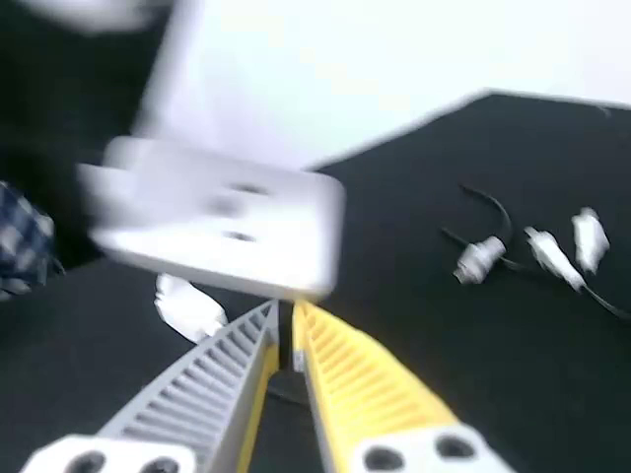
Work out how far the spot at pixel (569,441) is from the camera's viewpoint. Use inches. 8.7 inches
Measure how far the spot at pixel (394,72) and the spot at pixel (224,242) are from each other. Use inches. 33.8 inches
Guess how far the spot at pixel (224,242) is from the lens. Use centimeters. 12.1 centimeters
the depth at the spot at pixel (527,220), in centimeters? 39.8 centimeters
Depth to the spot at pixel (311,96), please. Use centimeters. 110.8 centimeters
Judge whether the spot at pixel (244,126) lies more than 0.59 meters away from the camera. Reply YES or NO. YES
